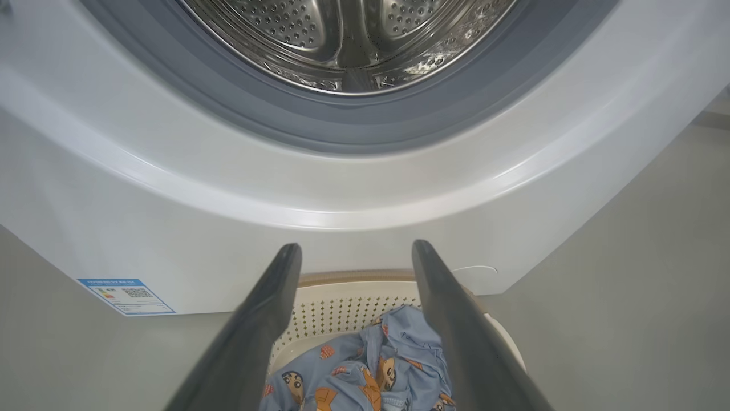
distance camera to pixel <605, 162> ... 9.5 inches
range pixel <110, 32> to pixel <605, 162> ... 14.0 inches
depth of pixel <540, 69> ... 7.3 inches
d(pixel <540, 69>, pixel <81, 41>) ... 10.3 inches
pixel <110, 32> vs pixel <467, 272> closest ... pixel <110, 32>
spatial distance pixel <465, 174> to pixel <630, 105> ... 5.1 inches
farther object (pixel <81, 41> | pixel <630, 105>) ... pixel <630, 105>
